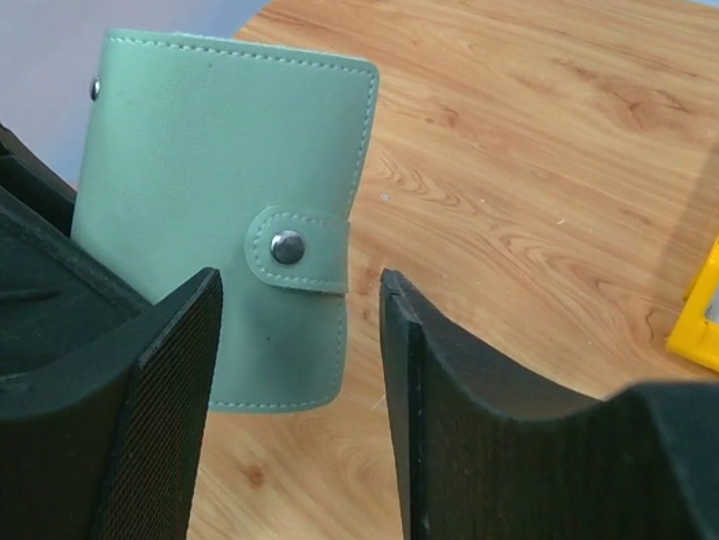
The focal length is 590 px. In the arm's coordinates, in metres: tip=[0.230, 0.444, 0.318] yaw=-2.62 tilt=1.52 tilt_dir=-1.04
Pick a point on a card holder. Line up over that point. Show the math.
Card holder: at (230, 123)
Spot straight below the gripper: (318, 321)
Error right in the picture ≈ -0.014 m
Error up in the picture ≈ 0.034 m
Picture right, in the arm's axes = (cos(yaw), sin(yaw)) = (cos(-2.62), sin(-2.62)) = (-0.867, -0.498)
Picture up, in the arm's axes = (-sin(yaw), cos(yaw)) = (0.498, -0.867)
Move = error right × picture right + error up × picture up = -0.014 × (-0.867, -0.498) + 0.034 × (0.498, -0.867) = (0.029, -0.023) m
Goal = tip + move = (0.230, 0.444) + (0.029, -0.023) = (0.259, 0.421) m
Distance to move = √(0.029² + (-0.023)²) = 0.037 m
Already lined up (within 0.02 m)? 0.037 ≥ 0.02, so no
